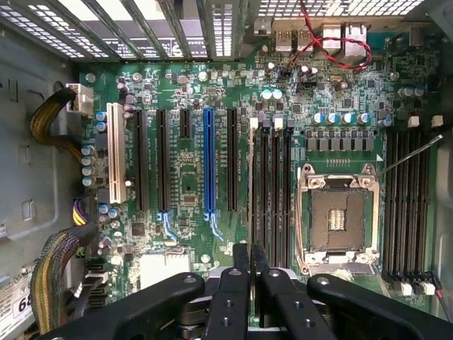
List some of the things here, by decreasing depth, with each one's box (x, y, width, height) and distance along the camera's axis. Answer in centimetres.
1. black RAM slot: [270, 130, 11, 137], 25.3 cm
2. black RAM slot: [251, 134, 10, 110], 25.2 cm
3. green motherboard: [80, 41, 358, 260], 24.9 cm
4. black RAM slot: [281, 128, 12, 140], 24.8 cm
5. black RAM slot: [134, 110, 15, 102], 24.1 cm
6. black RAM slot: [156, 110, 15, 102], 24.0 cm
7. blue expansion slot: [203, 108, 21, 133], 24.0 cm
8. black RAM slot: [259, 127, 11, 123], 24.0 cm
9. black RAM slot: [227, 108, 12, 103], 23.9 cm
10. black RAM slot: [180, 109, 12, 29], 23.8 cm
11. white expansion slot: [107, 103, 20, 100], 23.2 cm
12. multicolored cable bundle: [73, 199, 15, 27], 21.4 cm
13. multicolored cable bundle: [30, 88, 52, 74], 17.9 cm
14. multicolored cable bundle: [30, 230, 50, 104], 17.2 cm

